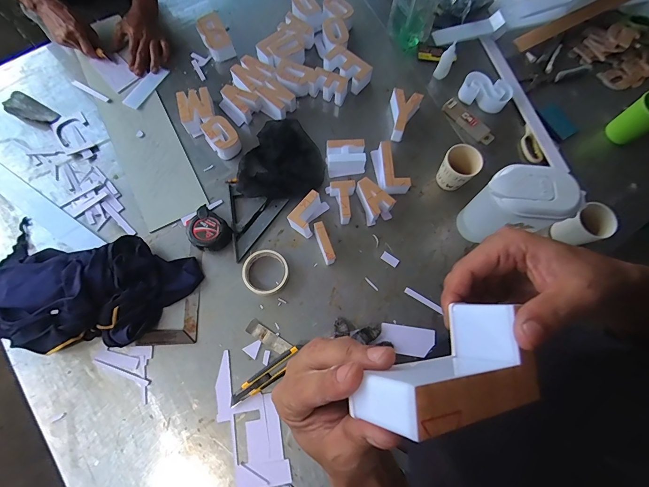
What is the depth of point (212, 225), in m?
0.649
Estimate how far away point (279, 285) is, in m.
0.636
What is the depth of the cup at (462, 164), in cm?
69.6
